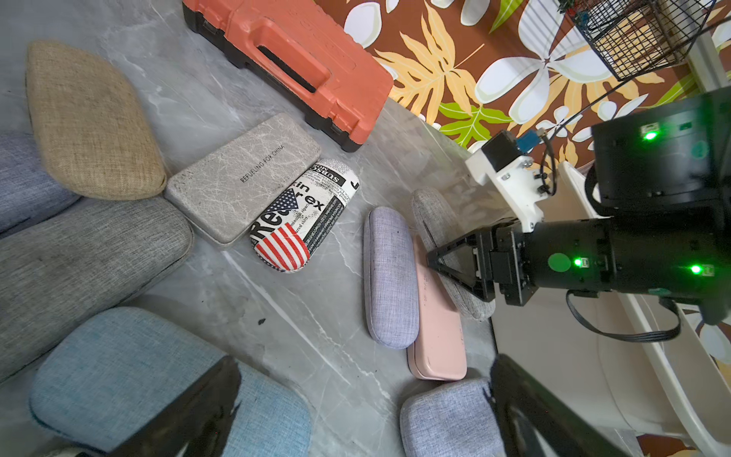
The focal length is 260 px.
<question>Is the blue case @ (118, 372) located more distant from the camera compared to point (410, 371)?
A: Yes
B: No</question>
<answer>B</answer>
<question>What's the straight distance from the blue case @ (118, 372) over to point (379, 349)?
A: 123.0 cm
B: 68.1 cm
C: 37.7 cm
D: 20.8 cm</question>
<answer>D</answer>
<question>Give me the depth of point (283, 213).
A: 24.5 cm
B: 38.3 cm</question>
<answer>A</answer>
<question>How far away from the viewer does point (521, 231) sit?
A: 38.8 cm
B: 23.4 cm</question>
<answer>B</answer>
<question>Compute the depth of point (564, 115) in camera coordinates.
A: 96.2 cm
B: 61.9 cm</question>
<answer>B</answer>
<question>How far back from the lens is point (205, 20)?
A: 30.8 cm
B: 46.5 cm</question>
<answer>A</answer>
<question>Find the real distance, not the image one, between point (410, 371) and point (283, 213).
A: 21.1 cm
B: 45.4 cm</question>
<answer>A</answer>
